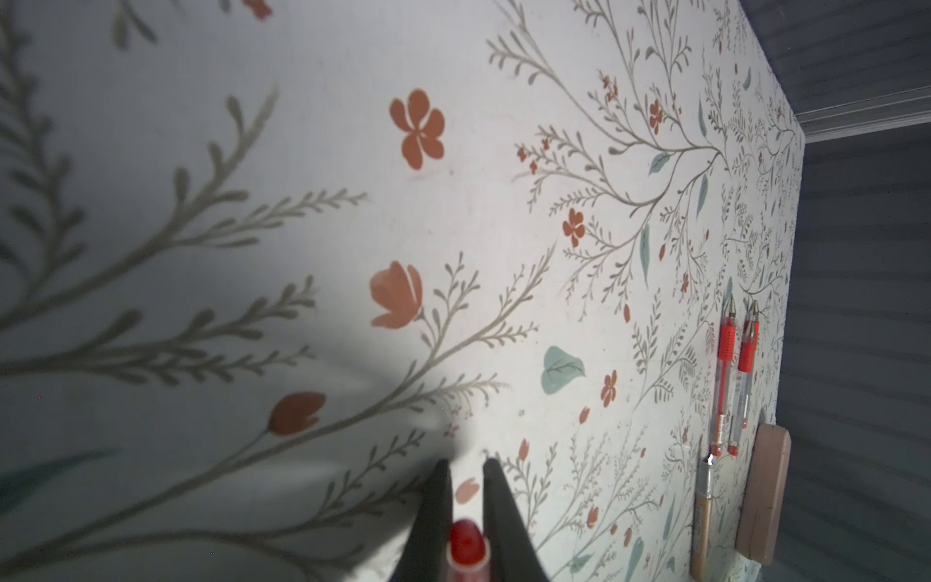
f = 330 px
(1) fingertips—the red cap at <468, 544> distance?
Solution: 2.0 cm
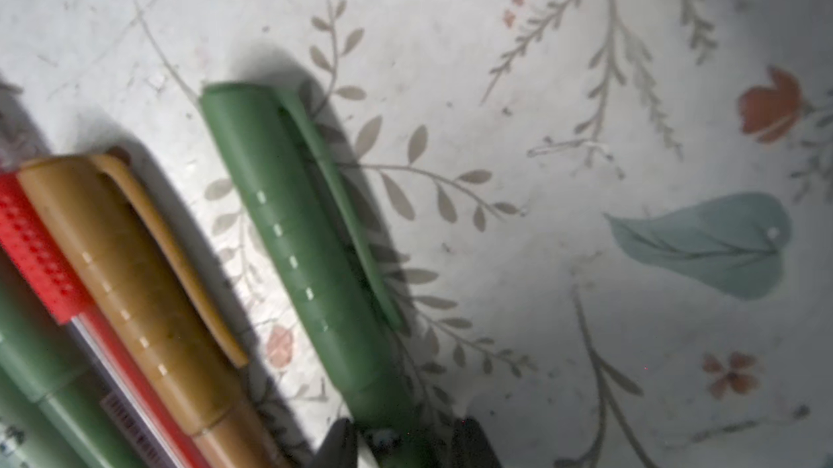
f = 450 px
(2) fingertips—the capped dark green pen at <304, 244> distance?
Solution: 4.8 cm
